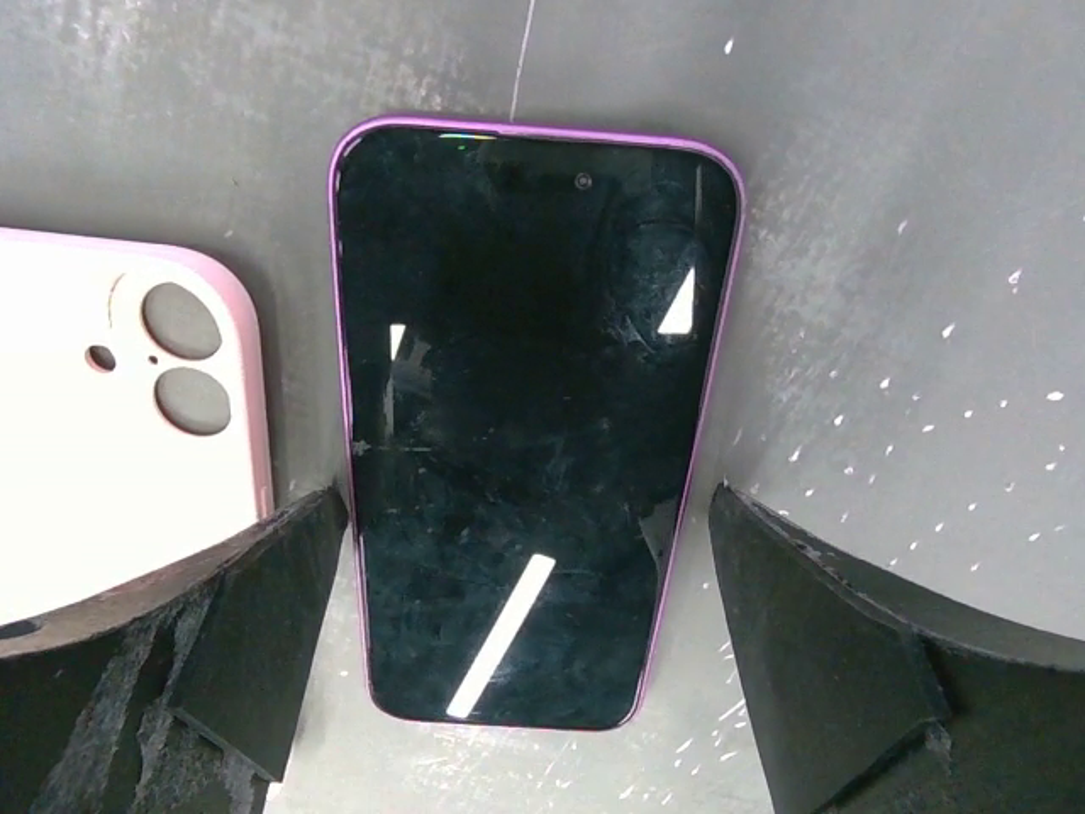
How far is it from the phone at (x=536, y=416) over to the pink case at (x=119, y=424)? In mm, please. 90 millimeters.
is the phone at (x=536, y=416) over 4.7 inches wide No.
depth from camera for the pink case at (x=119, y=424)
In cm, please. 14.1 centimeters.
